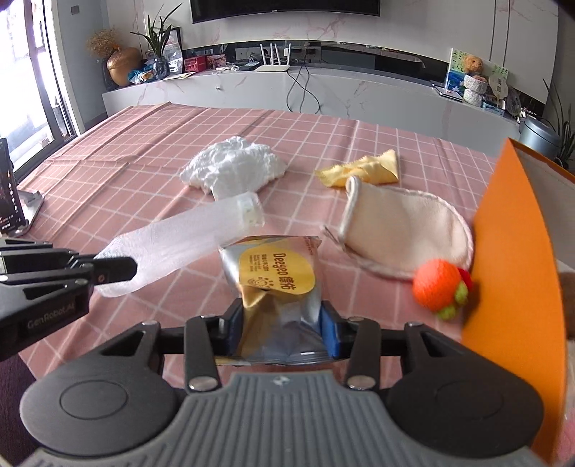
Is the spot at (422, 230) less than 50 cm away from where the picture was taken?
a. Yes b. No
a
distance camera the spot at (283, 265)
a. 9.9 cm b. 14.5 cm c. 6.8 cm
b
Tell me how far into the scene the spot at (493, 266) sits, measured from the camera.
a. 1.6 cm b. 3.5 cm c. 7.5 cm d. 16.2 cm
d
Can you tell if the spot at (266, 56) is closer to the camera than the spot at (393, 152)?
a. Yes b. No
b
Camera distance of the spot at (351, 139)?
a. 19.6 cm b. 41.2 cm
b
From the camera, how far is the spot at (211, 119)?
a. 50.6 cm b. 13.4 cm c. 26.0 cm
a
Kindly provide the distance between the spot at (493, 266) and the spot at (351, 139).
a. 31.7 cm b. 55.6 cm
a
